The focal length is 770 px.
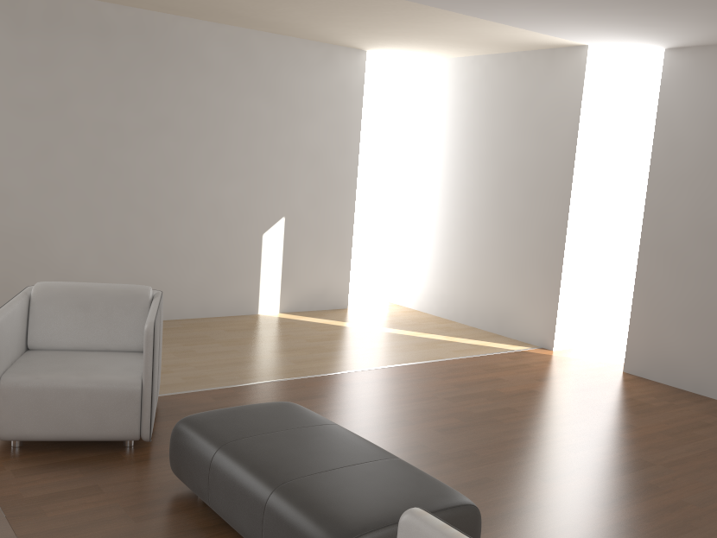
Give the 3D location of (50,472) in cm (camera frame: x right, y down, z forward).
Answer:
(-140, 92, 346)

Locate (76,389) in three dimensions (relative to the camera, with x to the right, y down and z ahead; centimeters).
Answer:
(-134, 57, 363)

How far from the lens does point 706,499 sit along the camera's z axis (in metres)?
3.72

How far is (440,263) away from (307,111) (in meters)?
2.03

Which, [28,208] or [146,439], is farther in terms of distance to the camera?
[28,208]

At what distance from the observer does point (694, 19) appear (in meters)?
4.72

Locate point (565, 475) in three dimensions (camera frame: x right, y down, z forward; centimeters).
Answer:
(105, 105, 389)

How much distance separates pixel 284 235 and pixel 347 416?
10.2 ft

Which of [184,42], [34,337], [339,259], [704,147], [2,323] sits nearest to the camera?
[2,323]

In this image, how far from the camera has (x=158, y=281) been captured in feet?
21.8

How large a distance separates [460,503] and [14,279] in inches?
177

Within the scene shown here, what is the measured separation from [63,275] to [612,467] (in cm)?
438

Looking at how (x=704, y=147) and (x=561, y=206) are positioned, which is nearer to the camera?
(x=704, y=147)

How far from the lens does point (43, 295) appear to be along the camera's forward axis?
4158 mm

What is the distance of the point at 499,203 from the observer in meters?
7.16

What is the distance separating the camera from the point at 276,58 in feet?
22.9

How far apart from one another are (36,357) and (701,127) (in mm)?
4700

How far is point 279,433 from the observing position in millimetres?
3195

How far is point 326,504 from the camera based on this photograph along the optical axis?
258 cm

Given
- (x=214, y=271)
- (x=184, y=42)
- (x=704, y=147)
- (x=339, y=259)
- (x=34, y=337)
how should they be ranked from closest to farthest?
(x=34, y=337) → (x=704, y=147) → (x=184, y=42) → (x=214, y=271) → (x=339, y=259)

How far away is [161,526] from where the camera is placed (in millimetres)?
3041

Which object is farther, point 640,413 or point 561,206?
point 561,206

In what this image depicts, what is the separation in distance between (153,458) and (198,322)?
3106 millimetres
